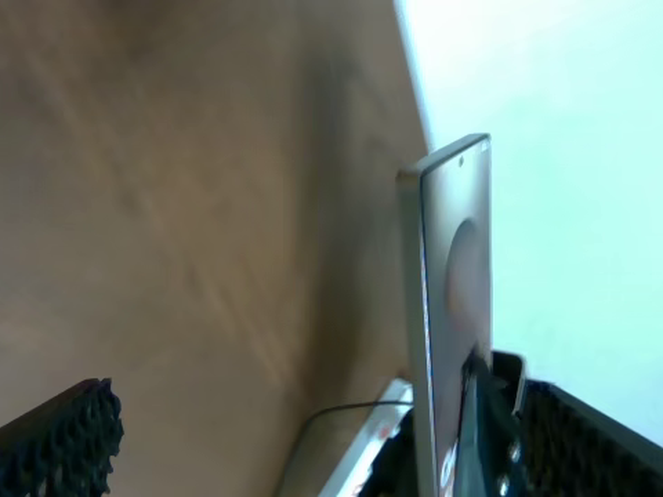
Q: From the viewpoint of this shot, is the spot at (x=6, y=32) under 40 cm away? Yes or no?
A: Yes
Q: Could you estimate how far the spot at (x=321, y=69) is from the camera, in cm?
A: That's 41.3 cm.
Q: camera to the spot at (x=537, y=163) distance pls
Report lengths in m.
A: The spot at (x=537, y=163) sits about 0.524 m away.
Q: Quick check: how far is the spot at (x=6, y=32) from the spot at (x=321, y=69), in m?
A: Around 0.246 m, point to point.
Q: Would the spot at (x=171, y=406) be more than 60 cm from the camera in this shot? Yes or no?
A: No
